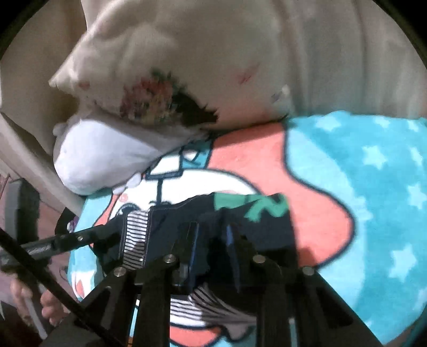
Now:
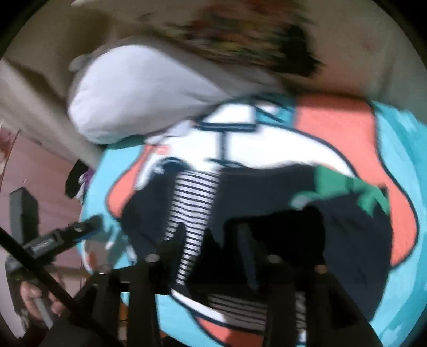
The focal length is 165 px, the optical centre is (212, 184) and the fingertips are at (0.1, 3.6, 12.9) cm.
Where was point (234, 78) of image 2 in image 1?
[163, 137]
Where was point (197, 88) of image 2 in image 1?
[138, 150]
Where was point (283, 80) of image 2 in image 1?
[200, 129]
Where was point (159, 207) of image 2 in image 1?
[119, 238]
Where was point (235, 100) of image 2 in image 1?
[169, 153]
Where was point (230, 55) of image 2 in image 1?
[152, 123]
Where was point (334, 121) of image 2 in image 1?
[241, 152]
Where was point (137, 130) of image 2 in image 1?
[105, 183]
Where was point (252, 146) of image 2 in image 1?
[177, 187]
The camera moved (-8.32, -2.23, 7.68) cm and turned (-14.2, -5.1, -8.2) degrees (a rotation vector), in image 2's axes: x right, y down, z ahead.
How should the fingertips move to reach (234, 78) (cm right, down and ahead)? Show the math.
Same point in image 1: (163, 137)
Lens distortion: too large to triangulate
Estimated depth: about 20.0 cm
Right of the camera: about 3.2 cm
Down from the camera: about -15.2 cm
From the fingertips = (right, down, depth) - fingertips = (3.2, -15.2, 20.0) - (0.1, 3.6, 12.9) = (3.1, -18.8, 7.1) cm
If I closed now, would that point be between the fingertips? no
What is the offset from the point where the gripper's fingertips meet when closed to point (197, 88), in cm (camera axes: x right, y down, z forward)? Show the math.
Same point in image 1: (138, 150)
Lens distortion: too large to triangulate
Estimated depth: about 20.1 cm
Right of the camera: about -2.0 cm
Down from the camera: about -13.3 cm
From the fingertips = (right, down, depth) - fingertips = (-2.0, -13.3, 20.1) - (0.1, 3.6, 12.9) = (-2.1, -16.9, 7.2) cm
If I closed now, would that point be between the fingertips? no
